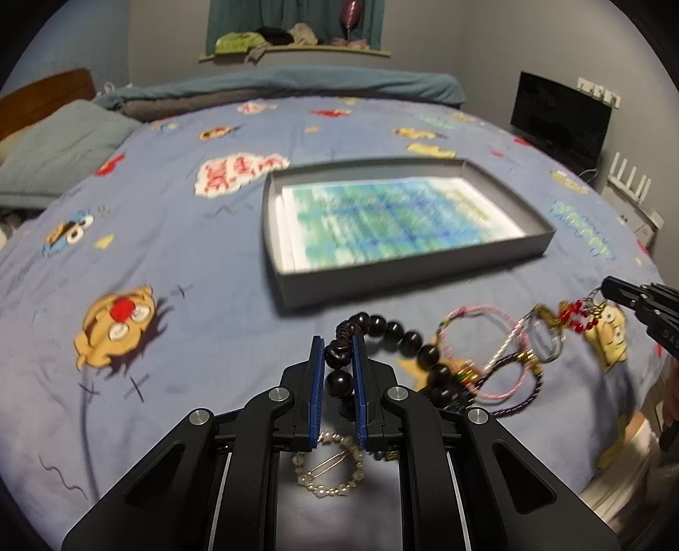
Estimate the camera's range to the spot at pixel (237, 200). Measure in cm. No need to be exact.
29 cm
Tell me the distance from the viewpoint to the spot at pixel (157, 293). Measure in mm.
189 mm
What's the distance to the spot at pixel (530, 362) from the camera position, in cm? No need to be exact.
15 cm
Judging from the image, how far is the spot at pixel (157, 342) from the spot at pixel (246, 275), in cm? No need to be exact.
9 cm
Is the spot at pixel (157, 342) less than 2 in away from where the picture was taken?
no
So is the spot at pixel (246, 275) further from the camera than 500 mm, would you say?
no
